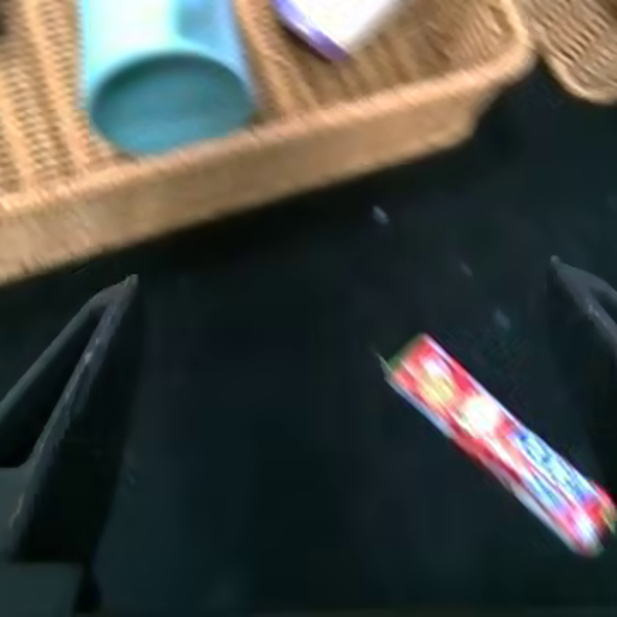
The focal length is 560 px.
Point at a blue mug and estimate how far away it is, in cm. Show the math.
Position in the image: (165, 88)
Endpoints: (83, 77), (249, 77)
Span in the image = 249 - 83 = 166 px
Real span ≈ 7.1 cm
Distance from the camera = focal length * real span / span in the image = 560 * 7.1 / 166 = 24.0 cm
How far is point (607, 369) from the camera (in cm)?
9.8
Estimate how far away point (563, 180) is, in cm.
34.3
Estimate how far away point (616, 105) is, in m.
0.367
